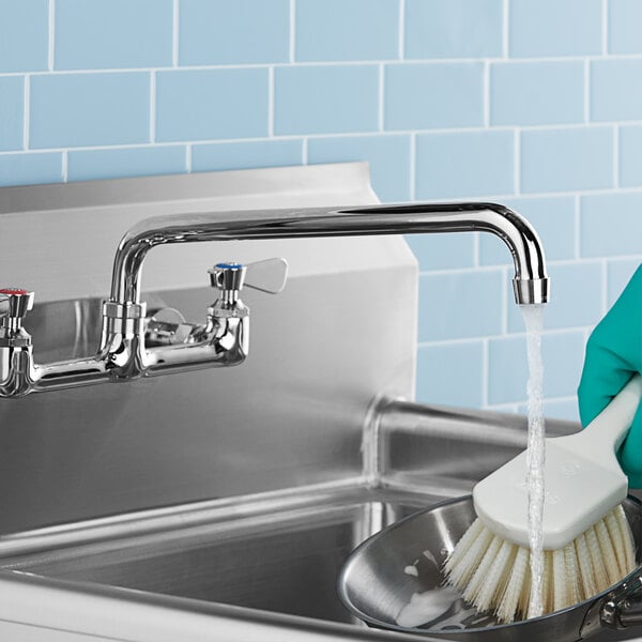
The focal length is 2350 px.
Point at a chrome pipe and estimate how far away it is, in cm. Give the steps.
Pixel: (336, 228)
Edge pixels: (121, 241), (535, 234)
Apparent size = √((535 - 121)² + (241 - 234)²) = 414 px
Physical size ≈ 31.2 cm
Distance from the camera = focal length · physical size / apparent size = 2350 · 31.2 / 414 = 177.1 cm
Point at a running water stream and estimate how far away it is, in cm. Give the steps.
Pixel: (535, 453)
Edge pixels: (533, 305), (537, 615)
Apparent size = √((537 - 533)² + (615 - 305)²) = 310 px
Physical size ≈ 23.2 cm
Distance from the camera = focal length · physical size / apparent size = 2350 · 23.2 / 310 = 175.9 cm
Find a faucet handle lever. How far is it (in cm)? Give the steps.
Pixel: (250, 276)
Edge pixels: (210, 277), (287, 274)
Apparent size = √((287 - 210)² + (277 - 274)²) = 77 px
Physical size ≈ 6.3 cm
Distance from the camera = focal length · physical size / apparent size = 2350 · 6.3 / 77 = 192.3 cm
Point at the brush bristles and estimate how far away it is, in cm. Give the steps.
Pixel: (562, 568)
Edge pixels: (446, 581), (635, 553)
Apparent size = √((635 - 446)² + (581 - 553)²) = 191 px
Physical size ≈ 14.6 cm
Distance from the camera = focal length · physical size / apparent size = 2350 · 14.6 / 191 = 179.6 cm
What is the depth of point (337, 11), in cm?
216.9
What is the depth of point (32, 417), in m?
1.92
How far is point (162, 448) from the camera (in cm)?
201.6
